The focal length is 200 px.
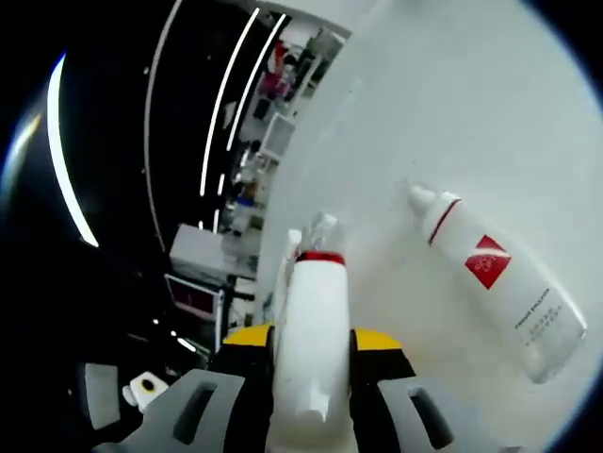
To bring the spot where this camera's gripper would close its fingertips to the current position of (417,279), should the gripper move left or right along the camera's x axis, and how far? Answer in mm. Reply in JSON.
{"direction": "right", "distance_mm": 54}

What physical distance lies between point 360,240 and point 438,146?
0.355ft

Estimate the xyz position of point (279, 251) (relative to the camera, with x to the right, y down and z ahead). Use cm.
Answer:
(-8.4, 3.8, 48.6)

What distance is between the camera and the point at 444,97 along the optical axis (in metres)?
0.106

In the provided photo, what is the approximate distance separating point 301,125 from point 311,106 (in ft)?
0.330

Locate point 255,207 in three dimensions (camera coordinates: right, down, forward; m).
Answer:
(-0.903, -0.449, 3.013)

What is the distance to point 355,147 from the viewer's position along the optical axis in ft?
0.782

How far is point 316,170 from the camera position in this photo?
37.0 cm

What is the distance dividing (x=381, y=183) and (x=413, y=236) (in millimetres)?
68

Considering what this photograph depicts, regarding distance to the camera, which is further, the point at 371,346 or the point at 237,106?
the point at 237,106

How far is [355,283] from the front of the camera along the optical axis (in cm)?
17.1

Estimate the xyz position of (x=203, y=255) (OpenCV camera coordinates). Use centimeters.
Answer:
(-239.4, 41.9, 384.6)

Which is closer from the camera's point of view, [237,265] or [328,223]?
[328,223]

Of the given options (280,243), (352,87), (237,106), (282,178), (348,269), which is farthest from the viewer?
(237,106)

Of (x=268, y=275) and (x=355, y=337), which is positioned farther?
(x=268, y=275)

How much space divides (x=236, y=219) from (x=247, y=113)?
2.428 metres

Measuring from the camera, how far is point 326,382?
0.069 m

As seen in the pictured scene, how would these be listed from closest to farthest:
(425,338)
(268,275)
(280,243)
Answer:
(425,338)
(280,243)
(268,275)

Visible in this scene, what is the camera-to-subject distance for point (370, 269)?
158 millimetres

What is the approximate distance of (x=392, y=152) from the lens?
0.164m

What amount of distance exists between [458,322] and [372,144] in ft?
0.629

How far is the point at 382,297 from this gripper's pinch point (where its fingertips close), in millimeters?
41

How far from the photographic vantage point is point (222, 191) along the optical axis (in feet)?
15.229

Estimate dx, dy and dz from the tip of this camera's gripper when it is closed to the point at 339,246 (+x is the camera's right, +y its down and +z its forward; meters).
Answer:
(0.017, -0.044, 0.089)

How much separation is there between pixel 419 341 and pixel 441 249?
59 millimetres

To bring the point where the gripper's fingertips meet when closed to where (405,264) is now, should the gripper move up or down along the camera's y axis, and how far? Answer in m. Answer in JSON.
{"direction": "up", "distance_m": 0.036}

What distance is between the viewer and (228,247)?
383.9 centimetres
